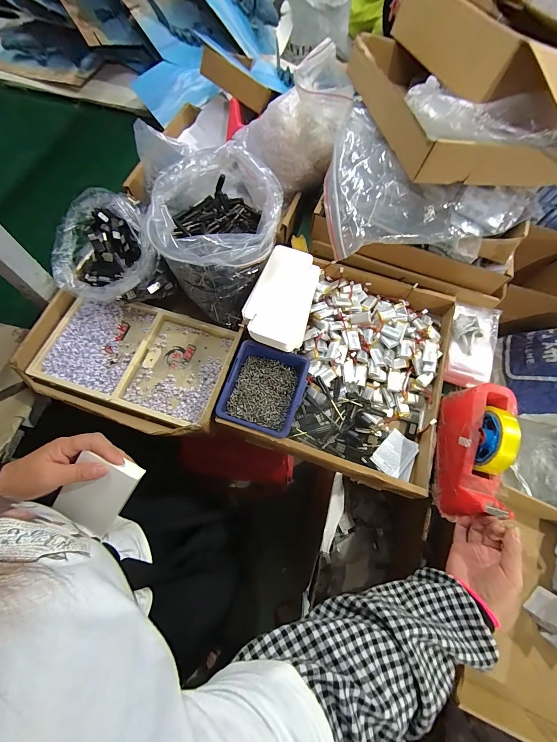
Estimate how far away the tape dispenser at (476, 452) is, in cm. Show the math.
Endpoints: (481, 383), (472, 516)
Actual size ≈ 20.6 cm
Apparent size = √((481 - 472)² + (516 - 383)²) = 133 px
Focal length ≈ 300 px
Depth = focal length · actual size / apparent size = 300 · 20.6 / 133 = 46.5 cm
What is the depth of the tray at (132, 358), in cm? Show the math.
Endpoints: (51, 332), (218, 393)
Actual size ≈ 32.7 cm
Apparent size = √((218 - 51)² + (393 - 332)²) = 178 px
Depth = focal length · actual size / apparent size = 300 · 32.7 / 178 = 55.1 cm
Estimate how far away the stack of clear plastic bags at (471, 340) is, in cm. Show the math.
Endpoints: (478, 307), (465, 387)
Actual size ≈ 15.2 cm
Apparent size = √((478 - 465)² + (387 - 307)²) = 81 px
Depth = focal length · actual size / apparent size = 300 · 15.2 / 81 = 56.3 cm
